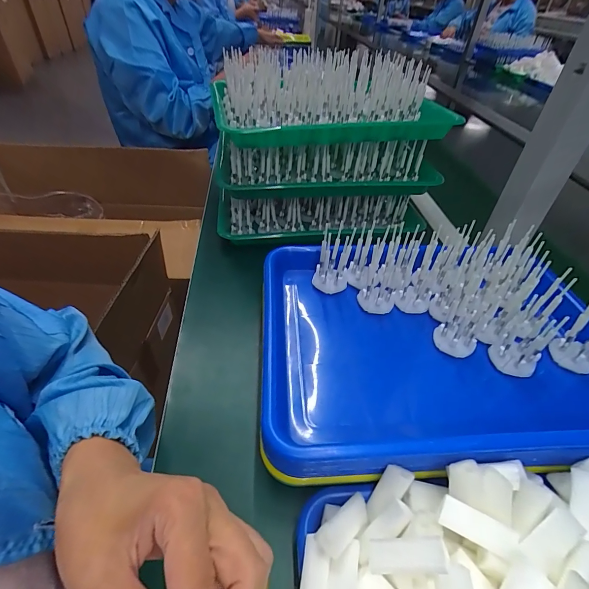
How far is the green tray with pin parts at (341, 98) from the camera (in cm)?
49.2
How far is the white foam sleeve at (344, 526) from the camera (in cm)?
23.1
